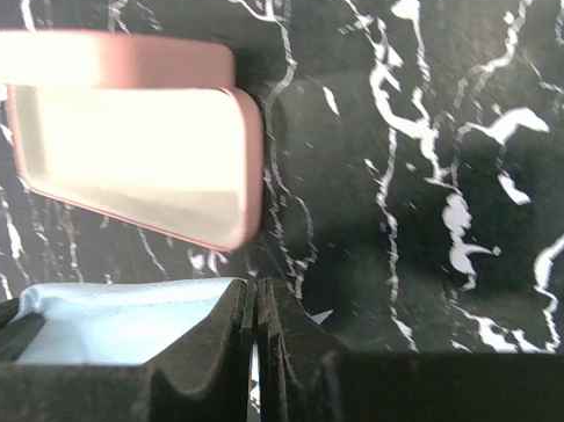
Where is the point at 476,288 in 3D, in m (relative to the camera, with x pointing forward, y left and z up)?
(0.163, -0.069, -0.028)

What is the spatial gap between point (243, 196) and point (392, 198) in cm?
5.9

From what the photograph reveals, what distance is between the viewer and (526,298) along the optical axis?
0.155 meters

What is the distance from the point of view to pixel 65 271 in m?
0.299

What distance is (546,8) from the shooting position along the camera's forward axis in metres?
0.132

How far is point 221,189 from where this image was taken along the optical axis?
198 mm

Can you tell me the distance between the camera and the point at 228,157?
0.193m

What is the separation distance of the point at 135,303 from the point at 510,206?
147 millimetres

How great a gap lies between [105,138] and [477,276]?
19.1cm

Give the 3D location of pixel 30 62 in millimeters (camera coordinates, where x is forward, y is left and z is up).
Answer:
(125, 70, 41)

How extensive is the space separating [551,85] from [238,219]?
118 mm

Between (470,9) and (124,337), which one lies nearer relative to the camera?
(470,9)

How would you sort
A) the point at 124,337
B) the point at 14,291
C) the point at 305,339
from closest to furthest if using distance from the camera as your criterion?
1. the point at 305,339
2. the point at 124,337
3. the point at 14,291

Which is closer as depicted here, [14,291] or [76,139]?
[76,139]

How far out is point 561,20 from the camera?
0.131m

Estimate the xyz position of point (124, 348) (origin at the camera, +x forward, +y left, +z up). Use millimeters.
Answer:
(199, 70, -61)

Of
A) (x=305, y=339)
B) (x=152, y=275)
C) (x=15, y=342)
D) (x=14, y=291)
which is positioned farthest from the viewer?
(x=14, y=291)

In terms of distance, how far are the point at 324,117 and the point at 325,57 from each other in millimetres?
22

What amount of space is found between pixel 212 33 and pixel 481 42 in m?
0.103

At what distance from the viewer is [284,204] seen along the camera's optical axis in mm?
195

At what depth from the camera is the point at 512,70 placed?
14.0 centimetres

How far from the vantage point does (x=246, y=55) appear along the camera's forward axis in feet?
0.604
